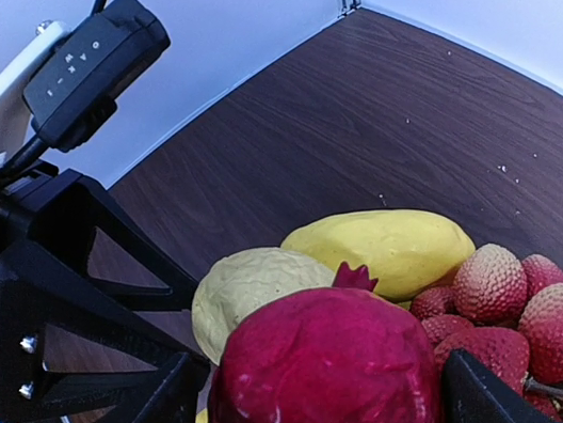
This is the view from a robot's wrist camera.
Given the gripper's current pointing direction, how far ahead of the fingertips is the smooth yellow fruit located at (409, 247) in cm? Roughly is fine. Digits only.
9
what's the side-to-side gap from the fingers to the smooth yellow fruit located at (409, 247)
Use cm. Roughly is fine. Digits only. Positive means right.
5
